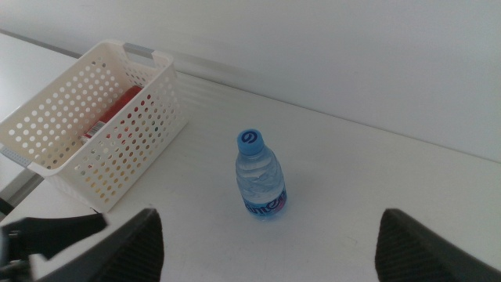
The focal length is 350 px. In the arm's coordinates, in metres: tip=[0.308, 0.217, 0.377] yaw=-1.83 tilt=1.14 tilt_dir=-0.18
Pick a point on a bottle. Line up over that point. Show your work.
Bottle: at (260, 178)
Where the gripper would land: below the image
Offset right in the image ≈ -0.034 m
Offset up in the image ≈ 0.227 m
Image right, in the arm's axes = (cos(yaw), sin(yaw)) = (cos(-1.83), sin(-1.83)) = (-0.256, -0.967)
Image up, in the arm's axes = (-sin(yaw), cos(yaw)) = (0.967, -0.256)
Move = offset right · image right + offset up · image up = -0.034 · (-0.256, -0.967) + 0.227 · (0.967, -0.256) = (0.228, -0.025) m
Goal = tip + move = (0.308, 0.217) + (0.228, -0.025) = (0.536, 0.192) m
Distance to move = √(0.228² + (-0.025)²) = 0.229 m
Lined up before moving (within 0.02 m)? 0.229 ≥ 0.02, so no
